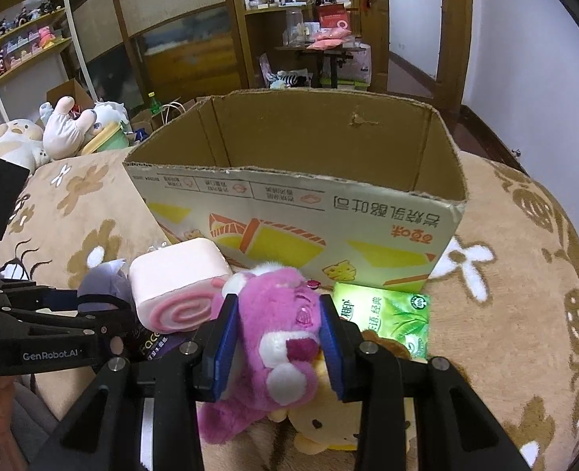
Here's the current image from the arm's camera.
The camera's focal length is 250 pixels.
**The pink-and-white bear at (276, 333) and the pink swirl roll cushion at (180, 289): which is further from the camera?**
The pink swirl roll cushion

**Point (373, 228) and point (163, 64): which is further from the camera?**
Point (163, 64)

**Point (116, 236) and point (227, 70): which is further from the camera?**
Point (227, 70)

